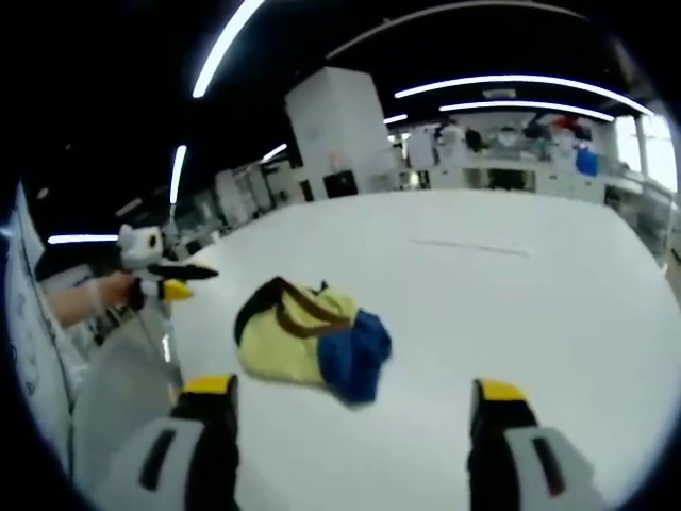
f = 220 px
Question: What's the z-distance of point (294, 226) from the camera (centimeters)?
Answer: 106.5

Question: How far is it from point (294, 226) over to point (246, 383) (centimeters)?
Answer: 90.3

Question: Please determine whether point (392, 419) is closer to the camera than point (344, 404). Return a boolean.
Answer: True

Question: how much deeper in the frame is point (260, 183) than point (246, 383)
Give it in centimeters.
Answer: 507.9

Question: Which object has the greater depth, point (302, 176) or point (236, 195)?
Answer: point (236, 195)

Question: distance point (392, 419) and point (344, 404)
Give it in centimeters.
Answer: 5.6

